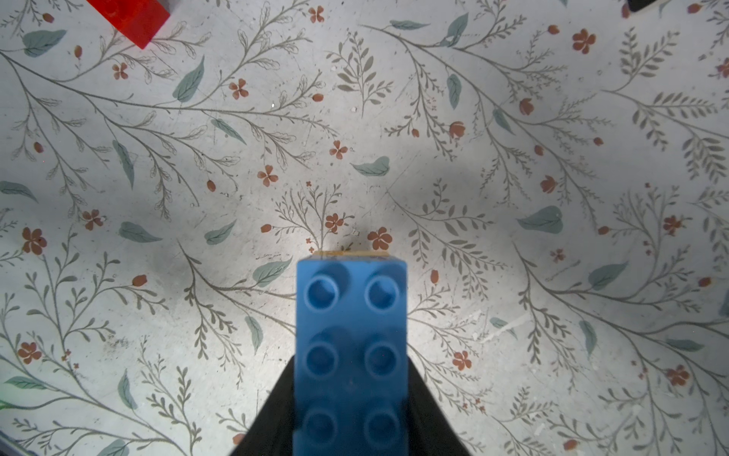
Measure pixel [308, 114] to pixel [273, 283], straight line. Use centimeters. Answer in JSON. Answer: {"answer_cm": 11.6}
From where this photo was taken, how far away is pixel [308, 114] in centimeters? Answer in JSON. Answer: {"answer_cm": 18.4}
What's the as-the-crow-flies distance from pixel [191, 236] to pixel [278, 328] in centimeters? Answer in JSON. Answer: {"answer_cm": 8.8}
Work out how far pixel [191, 236] is from the camera's viewpoint. Use centimeters. Answer in JSON. Answer: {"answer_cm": 18.4}
